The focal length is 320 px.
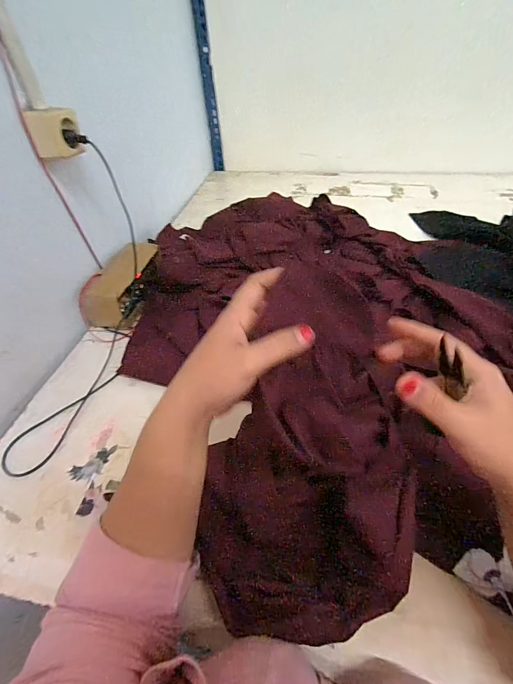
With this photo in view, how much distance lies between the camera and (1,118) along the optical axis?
1.392ft

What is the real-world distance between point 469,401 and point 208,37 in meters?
1.151

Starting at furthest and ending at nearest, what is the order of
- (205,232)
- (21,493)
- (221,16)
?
(221,16), (205,232), (21,493)

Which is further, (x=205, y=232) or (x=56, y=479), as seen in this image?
(x=205, y=232)

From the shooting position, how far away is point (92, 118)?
1.964 ft

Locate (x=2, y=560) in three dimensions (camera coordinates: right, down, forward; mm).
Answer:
(-278, 240, 355)

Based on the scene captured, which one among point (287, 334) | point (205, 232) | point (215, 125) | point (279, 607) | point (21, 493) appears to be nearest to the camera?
point (287, 334)

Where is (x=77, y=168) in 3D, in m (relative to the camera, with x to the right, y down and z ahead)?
(-0.307, -0.297, 0.554)

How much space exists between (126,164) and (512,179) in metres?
1.102

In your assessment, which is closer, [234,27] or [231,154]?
[234,27]

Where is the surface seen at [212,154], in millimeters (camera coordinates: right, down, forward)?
(-152, -649, 1122)

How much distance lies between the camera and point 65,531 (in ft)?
1.240

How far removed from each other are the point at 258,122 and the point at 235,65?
16.3 cm

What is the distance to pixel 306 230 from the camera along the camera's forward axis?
0.744 m

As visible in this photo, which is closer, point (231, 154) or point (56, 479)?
point (56, 479)

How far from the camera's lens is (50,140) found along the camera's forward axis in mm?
456

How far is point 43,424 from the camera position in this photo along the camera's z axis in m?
0.466

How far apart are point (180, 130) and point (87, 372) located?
2.439 ft

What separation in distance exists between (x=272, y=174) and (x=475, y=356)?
1.032m

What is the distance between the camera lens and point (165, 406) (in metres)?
0.249

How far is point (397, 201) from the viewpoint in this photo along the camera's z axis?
2.976 ft

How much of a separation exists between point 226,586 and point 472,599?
23.4cm

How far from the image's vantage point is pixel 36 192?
1.585ft
